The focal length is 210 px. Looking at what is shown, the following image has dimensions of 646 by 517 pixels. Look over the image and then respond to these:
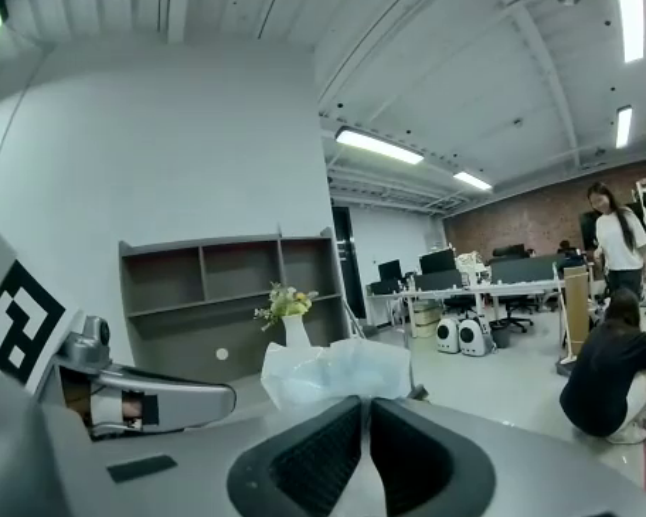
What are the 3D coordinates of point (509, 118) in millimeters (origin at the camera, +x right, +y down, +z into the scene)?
(2373, -2050, 2016)

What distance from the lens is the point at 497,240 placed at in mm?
4026

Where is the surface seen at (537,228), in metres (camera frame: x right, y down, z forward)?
(4.406, -0.824, 3.157)

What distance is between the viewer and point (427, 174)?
3756 millimetres

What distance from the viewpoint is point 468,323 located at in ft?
6.389

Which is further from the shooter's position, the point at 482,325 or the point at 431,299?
the point at 431,299

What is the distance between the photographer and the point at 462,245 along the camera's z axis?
4.897m

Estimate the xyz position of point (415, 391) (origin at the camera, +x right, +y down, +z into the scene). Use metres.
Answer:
(0.637, 0.941, 1.229)

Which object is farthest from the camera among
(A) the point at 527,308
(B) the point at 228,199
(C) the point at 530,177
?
(C) the point at 530,177

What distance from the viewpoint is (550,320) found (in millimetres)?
1978

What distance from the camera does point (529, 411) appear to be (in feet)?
2.494

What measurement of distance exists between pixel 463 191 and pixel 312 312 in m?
5.030

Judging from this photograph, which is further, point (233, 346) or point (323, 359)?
point (233, 346)

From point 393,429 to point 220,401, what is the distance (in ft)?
0.417

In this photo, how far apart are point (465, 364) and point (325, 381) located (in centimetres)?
241.2

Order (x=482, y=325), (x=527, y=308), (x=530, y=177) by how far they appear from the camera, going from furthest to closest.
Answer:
1. (x=530, y=177)
2. (x=527, y=308)
3. (x=482, y=325)

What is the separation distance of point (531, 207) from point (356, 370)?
5540mm

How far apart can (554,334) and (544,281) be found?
105.9 cm

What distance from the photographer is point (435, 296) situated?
2723 mm

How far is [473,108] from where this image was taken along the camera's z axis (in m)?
2.020

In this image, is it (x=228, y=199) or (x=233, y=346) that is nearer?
(x=233, y=346)

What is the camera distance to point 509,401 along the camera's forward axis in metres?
0.945

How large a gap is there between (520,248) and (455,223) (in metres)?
2.192
